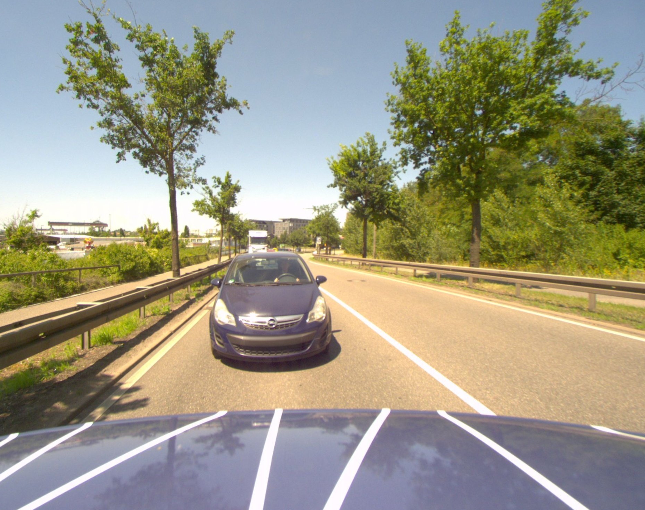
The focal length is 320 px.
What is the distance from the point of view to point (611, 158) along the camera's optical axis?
26107 millimetres

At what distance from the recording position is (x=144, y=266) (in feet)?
49.5

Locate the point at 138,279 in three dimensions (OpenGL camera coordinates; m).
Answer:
(-8.73, -1.16, -13.86)

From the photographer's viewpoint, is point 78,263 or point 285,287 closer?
point 285,287

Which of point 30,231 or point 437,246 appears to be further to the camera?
point 437,246

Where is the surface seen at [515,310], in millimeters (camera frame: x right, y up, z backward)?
(4447, -1308, -8226)

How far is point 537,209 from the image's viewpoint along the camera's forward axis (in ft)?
71.6

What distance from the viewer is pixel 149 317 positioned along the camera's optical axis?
6.51 m

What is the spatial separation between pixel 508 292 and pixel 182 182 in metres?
11.4

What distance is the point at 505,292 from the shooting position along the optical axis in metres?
11.2

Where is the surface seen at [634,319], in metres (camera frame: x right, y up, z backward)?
(6.20, -1.30, -7.43)

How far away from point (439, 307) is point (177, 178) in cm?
927

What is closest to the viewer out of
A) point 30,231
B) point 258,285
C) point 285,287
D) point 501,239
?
point 285,287

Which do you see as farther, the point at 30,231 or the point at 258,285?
the point at 30,231

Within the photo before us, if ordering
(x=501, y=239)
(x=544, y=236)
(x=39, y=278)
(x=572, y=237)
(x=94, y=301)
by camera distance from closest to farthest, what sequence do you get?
(x=39, y=278) → (x=94, y=301) → (x=572, y=237) → (x=544, y=236) → (x=501, y=239)

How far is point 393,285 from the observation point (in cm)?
1372

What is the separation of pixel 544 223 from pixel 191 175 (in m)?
17.1

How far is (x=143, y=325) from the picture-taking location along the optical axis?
19.9ft

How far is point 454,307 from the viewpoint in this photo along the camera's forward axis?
8884 millimetres

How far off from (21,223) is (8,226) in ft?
2.57

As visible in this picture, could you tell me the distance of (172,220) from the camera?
34.1 feet

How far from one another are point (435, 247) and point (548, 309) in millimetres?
20796

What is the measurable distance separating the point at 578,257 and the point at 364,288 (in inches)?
429
